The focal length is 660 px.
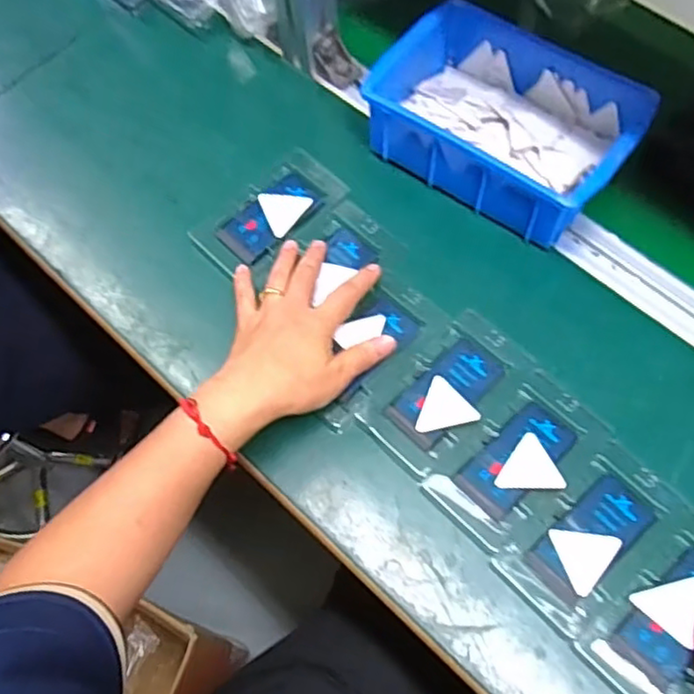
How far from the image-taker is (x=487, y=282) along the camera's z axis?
0.54 metres

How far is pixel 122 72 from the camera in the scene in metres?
0.67

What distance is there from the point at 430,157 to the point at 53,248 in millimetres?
328

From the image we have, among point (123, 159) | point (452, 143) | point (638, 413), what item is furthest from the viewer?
point (123, 159)

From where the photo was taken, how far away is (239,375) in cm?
46.3

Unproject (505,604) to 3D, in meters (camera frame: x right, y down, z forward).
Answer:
(0.107, 0.175, 0.427)

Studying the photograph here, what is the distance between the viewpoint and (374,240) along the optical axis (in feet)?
1.86

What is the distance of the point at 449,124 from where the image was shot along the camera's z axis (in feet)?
1.88

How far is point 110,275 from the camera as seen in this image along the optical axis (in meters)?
0.57

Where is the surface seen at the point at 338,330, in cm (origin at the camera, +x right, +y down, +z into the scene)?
(-0.7, -0.9, 51.9)

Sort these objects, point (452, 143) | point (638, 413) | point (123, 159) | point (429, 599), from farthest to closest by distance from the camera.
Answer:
1. point (123, 159)
2. point (452, 143)
3. point (638, 413)
4. point (429, 599)

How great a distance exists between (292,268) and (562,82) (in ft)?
0.89

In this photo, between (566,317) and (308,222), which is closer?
(566,317)

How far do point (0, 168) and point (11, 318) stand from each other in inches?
6.45

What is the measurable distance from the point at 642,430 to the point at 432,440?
0.15 metres

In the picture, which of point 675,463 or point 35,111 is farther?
point 35,111

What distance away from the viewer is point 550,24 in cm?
79.8

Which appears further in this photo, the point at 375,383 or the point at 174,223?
the point at 174,223

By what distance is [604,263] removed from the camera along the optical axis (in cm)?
55.2

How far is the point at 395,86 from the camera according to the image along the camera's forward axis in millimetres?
588

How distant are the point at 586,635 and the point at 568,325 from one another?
0.752 ft

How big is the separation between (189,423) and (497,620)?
0.24m

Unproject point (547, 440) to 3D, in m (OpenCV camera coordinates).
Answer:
(0.144, 0.071, 0.473)
